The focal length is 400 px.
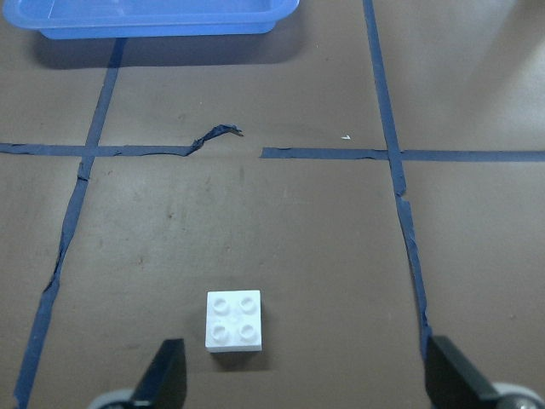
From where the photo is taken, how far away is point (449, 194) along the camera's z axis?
0.297 metres

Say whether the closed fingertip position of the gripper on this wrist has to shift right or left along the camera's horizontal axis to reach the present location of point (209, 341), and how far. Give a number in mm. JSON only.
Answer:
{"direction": "left", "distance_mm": 49}

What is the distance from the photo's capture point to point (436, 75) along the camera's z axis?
1.171ft

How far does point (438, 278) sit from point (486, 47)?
9.66 inches

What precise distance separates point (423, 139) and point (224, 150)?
161 millimetres

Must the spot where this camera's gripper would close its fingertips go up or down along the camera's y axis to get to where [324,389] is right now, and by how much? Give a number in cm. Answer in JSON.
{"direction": "down", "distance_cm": 5.1}

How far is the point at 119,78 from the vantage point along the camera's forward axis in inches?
13.74

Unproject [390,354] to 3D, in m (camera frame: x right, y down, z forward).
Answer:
(0.071, 0.092, 0.242)

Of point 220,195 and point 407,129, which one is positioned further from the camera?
point 407,129

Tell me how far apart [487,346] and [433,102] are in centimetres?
20.0

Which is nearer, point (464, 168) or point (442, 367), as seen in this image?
point (442, 367)

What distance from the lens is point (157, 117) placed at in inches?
12.95

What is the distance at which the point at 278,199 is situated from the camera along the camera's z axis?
29.3 cm

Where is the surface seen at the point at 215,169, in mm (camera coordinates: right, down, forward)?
(-46, -27, 306)

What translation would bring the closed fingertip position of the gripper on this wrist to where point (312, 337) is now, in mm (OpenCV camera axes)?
(12, 25, 86)

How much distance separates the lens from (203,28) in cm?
35.4

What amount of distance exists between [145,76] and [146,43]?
1.70 inches

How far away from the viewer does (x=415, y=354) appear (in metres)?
0.242

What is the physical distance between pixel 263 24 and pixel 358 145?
5.31 inches

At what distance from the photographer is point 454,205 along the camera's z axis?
0.292 metres

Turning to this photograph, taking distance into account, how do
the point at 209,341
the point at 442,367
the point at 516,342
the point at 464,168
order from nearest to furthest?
the point at 442,367, the point at 209,341, the point at 516,342, the point at 464,168

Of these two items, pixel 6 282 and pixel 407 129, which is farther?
pixel 407 129

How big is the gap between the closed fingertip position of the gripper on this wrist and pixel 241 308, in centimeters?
7.8

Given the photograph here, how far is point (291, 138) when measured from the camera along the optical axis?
0.321 m

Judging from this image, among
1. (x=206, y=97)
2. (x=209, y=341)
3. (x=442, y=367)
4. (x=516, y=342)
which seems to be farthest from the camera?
(x=206, y=97)

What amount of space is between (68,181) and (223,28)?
0.186 metres

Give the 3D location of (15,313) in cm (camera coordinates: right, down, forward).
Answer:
(-16.4, 7.0, 25.1)
